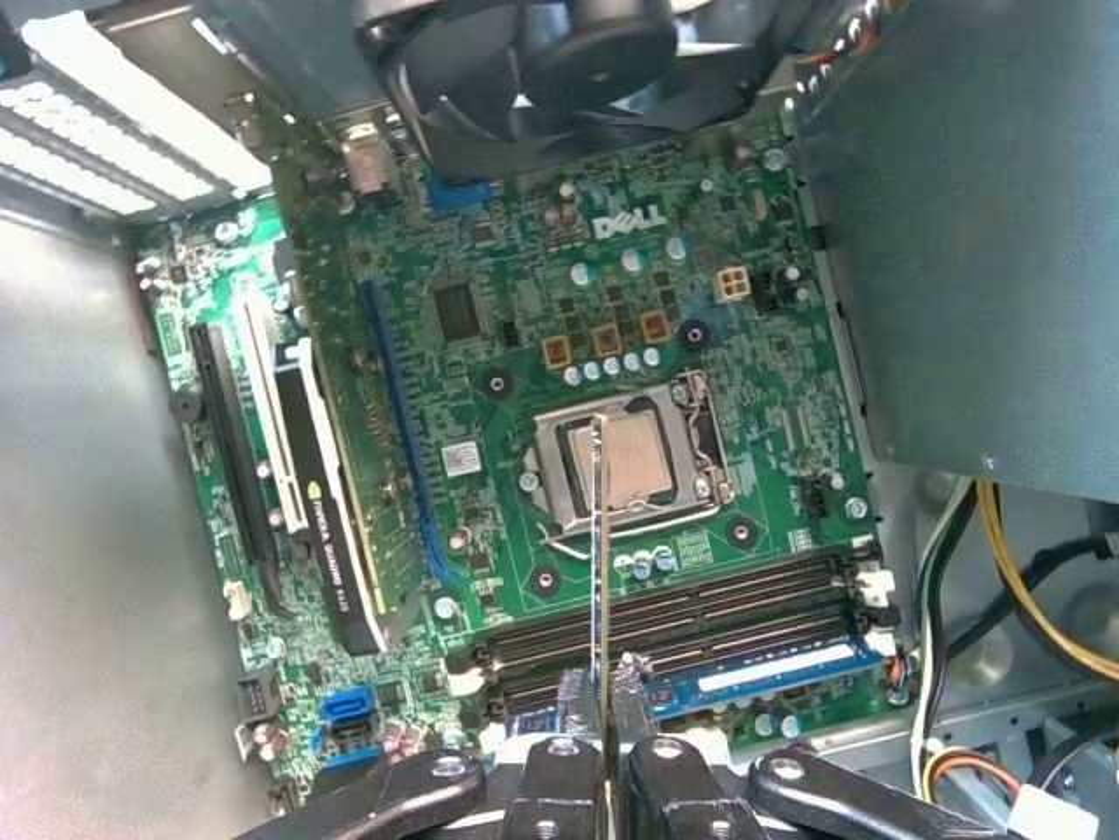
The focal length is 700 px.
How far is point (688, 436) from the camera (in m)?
0.253
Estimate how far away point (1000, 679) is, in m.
0.268
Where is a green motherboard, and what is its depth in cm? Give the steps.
Pixel: (457, 324)
Edges: (195, 472), (831, 338)
Size in pixels = √((831 − 195)² + (472 − 338)²) = 650 px
True size ≈ 24.3 cm
Depth = focal length × true size / size in pixels = 700 × 24.3 / 650 = 26.2 cm
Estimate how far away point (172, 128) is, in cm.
19.6
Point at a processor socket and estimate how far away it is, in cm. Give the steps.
Pixel: (667, 459)
Edges: (531, 491), (719, 437)
Size in pixels = √((719 − 531)² + (491 − 437)²) = 196 px
True size ≈ 7.2 cm
Depth = focal length × true size / size in pixels = 700 × 7.2 / 196 = 25.7 cm
